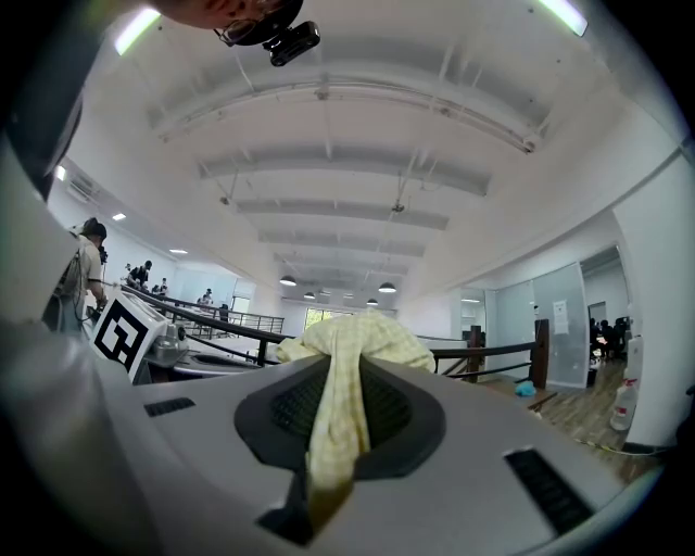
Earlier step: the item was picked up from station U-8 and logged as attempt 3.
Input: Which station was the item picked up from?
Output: The item was picked up from station U-8.
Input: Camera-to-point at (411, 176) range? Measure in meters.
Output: 2.32 m or so.
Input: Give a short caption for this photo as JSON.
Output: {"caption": "Fisheye view from a gripper in a large white room with people working in the background"}
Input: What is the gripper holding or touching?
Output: The gripper is holding a yellow and white checked cloth.
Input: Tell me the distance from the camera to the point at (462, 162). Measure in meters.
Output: 1.92 m, roughly.
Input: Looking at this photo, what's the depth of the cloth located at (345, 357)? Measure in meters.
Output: Approximately 0.11 m.
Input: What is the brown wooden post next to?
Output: A dark railing
